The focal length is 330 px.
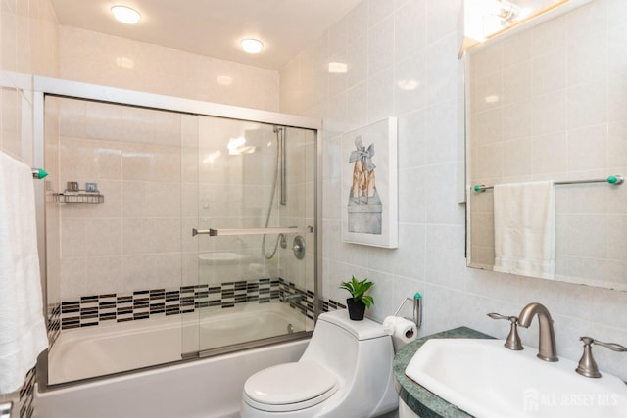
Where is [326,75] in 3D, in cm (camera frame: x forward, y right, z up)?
(232, 9, 93)

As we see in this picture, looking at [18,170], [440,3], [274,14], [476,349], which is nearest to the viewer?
[18,170]

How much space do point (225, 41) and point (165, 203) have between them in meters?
1.30

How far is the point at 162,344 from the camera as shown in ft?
7.75

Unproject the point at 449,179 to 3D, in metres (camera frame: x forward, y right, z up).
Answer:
(1.43, 0.58, 0.13)

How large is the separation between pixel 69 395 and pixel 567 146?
7.41 ft

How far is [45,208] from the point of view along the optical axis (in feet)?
5.18

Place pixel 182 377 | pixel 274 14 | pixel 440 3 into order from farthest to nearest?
pixel 274 14 > pixel 182 377 > pixel 440 3

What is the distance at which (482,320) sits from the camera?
4.24 ft

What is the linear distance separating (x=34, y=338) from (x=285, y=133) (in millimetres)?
1654

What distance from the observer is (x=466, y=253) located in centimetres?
132

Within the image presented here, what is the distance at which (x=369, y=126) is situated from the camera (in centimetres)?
184

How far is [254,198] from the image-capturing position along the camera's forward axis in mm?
2061

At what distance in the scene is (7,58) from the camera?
45.4 inches

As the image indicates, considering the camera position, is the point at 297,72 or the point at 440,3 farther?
the point at 297,72

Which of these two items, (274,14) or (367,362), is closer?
(367,362)

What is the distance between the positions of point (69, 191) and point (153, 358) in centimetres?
125

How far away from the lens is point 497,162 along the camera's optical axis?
3.99 feet

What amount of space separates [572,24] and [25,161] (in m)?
2.08

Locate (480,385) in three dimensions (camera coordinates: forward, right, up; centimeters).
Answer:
(108, 54, -57)

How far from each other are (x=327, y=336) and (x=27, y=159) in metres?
1.66

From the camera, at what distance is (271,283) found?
85.5 inches

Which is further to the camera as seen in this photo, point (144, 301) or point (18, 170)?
point (144, 301)
